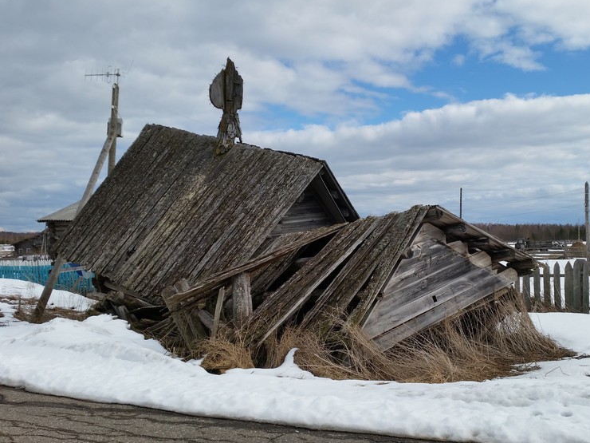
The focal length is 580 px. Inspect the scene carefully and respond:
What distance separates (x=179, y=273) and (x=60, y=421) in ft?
18.2

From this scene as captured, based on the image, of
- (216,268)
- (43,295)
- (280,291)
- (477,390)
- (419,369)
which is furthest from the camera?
(43,295)

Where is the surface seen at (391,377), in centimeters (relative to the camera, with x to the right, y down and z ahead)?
(118, 190, 697)

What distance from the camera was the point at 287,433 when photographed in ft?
16.2

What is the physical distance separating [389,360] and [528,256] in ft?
12.4

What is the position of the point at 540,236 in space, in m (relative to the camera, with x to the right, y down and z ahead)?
(33.13, 2.05, 75.64)

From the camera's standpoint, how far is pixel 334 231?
371 inches

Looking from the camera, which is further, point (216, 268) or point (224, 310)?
point (216, 268)

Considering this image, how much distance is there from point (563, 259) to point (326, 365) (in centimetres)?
3193

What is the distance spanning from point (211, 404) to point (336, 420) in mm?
1319

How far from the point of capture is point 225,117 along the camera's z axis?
45.8 ft

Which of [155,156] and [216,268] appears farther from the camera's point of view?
[155,156]

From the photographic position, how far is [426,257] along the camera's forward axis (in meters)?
8.79

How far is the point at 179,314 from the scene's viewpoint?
860cm

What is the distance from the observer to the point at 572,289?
13122 millimetres

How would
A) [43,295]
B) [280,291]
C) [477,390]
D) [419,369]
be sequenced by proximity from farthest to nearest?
[43,295]
[280,291]
[419,369]
[477,390]

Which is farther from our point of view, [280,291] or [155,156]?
[155,156]

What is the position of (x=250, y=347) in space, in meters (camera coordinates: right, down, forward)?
(-0.55, 1.59, 7.33)

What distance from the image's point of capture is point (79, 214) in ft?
50.4

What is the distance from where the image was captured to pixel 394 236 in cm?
829

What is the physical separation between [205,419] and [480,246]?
18.8ft

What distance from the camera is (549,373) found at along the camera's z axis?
7.23m

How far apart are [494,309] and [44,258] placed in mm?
30626
